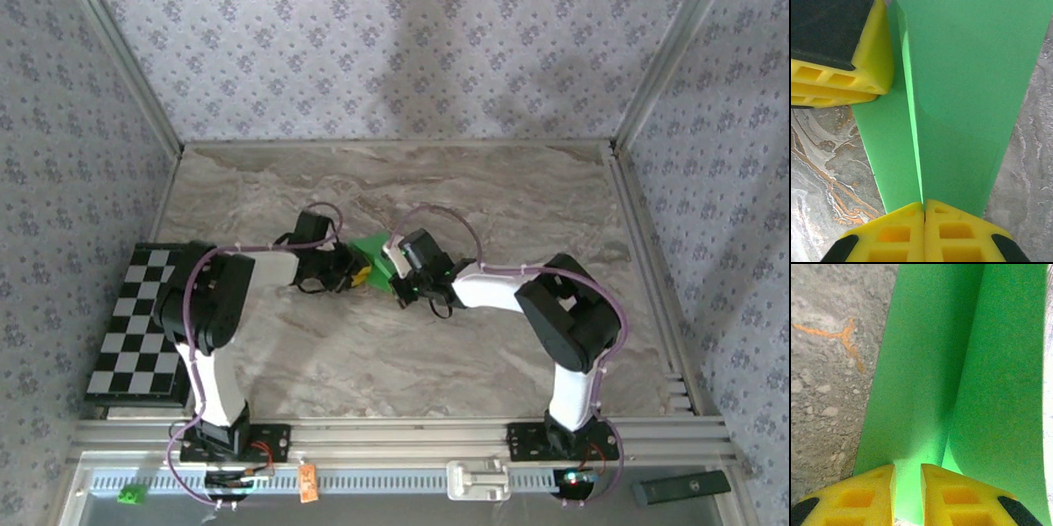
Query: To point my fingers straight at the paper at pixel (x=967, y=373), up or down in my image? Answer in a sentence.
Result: Move the hand up.
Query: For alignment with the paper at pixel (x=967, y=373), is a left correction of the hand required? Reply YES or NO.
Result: NO
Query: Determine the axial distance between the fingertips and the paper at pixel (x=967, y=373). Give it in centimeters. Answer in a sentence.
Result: That'd be 2.2 centimetres.
